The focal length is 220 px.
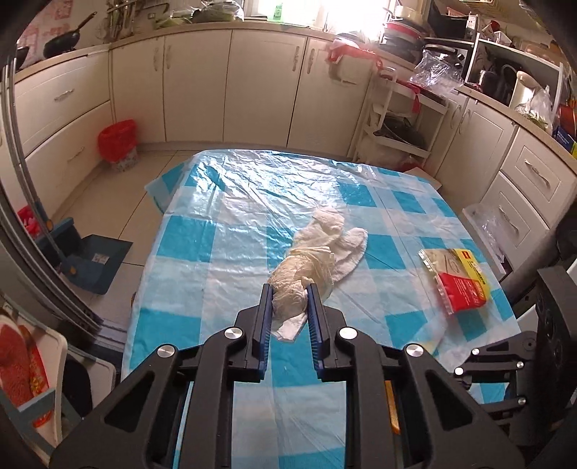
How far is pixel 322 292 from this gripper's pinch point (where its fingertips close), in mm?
22

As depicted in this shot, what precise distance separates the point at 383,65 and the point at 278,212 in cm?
108.8

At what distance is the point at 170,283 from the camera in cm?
17.9

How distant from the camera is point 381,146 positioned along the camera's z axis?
3.266 feet

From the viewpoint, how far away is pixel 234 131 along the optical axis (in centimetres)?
113.6

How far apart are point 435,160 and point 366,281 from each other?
1108 millimetres

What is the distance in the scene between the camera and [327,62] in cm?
85.7

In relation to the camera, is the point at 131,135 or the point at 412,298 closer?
the point at 412,298

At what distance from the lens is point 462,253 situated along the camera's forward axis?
253 mm

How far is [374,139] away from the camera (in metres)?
0.957

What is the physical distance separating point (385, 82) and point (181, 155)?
1.180m

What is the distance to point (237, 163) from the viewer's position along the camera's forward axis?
335 mm

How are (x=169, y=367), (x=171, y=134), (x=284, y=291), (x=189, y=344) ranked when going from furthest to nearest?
(x=171, y=134) → (x=189, y=344) → (x=284, y=291) → (x=169, y=367)

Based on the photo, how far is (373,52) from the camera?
71.9cm

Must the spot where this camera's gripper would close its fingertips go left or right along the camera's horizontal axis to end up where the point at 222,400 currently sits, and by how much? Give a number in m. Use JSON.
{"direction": "left", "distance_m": 0.017}

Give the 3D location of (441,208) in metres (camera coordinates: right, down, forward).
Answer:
(0.310, -0.052, 0.364)

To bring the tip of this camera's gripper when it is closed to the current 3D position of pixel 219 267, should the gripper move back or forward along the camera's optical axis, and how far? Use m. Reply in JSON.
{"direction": "forward", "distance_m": 0.072}

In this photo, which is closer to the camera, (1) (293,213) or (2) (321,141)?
(1) (293,213)

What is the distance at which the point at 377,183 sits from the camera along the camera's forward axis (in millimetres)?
371

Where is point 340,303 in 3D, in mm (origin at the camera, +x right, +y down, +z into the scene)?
(51, 65, 199)

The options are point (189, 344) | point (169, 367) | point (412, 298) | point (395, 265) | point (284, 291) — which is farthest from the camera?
point (395, 265)

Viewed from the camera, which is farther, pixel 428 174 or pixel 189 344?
pixel 428 174

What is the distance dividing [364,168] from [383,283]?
25.5 centimetres

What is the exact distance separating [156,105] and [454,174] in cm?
161.6

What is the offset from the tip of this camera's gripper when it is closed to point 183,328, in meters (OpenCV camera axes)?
(-0.083, 0.041, 0.023)

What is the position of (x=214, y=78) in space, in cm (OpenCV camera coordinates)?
(-37.3, -81.0, 89.8)

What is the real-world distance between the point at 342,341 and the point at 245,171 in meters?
0.298
